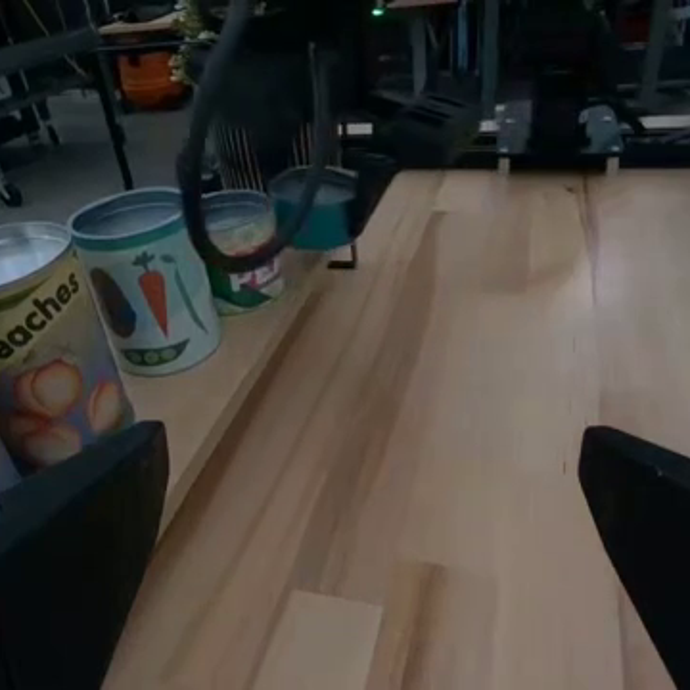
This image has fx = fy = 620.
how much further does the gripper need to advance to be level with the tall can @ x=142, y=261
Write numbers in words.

eight inches

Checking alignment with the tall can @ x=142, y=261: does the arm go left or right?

left

